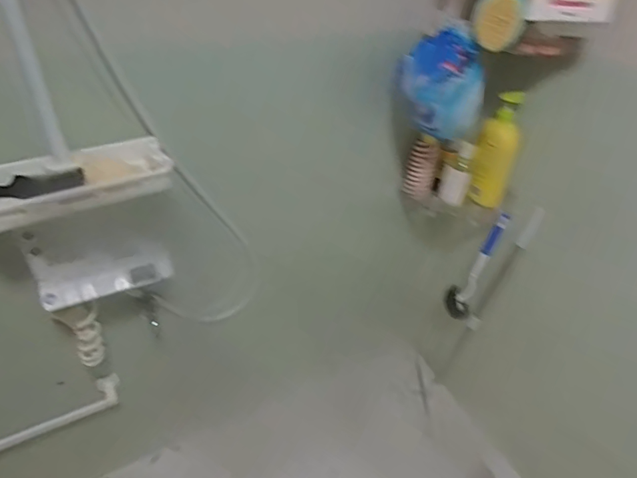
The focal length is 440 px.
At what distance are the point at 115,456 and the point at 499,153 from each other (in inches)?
61.30

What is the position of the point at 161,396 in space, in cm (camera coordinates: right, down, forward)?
(-59.8, 60.3, 173.1)

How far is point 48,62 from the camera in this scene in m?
0.622

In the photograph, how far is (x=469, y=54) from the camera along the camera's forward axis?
0.811 metres

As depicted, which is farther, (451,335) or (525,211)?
(451,335)

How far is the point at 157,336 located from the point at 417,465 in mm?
889

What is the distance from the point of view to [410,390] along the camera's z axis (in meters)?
1.553

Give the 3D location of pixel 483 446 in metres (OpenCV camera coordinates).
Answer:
(0.535, 0.669, 1.415)

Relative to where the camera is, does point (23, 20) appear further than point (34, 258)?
No

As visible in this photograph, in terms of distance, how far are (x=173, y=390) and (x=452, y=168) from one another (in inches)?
53.00

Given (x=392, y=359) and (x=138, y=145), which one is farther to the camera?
(x=392, y=359)

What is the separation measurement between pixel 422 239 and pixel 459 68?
64.3cm

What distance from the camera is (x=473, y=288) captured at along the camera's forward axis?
1.199m

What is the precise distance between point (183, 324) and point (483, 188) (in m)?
0.812

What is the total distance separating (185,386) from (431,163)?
1.281 meters

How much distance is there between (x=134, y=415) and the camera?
5.247ft

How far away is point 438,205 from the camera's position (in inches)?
43.12

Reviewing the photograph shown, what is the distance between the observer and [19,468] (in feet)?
4.193

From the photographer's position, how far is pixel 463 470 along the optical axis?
4.498ft

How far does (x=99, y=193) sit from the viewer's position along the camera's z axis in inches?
25.40

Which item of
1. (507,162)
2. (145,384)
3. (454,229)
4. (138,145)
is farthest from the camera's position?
(145,384)

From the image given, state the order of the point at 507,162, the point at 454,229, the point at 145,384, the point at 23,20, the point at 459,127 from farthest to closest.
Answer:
the point at 145,384
the point at 454,229
the point at 507,162
the point at 459,127
the point at 23,20

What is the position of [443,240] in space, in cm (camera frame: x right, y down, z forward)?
(38.7, 0.2, 134.2)
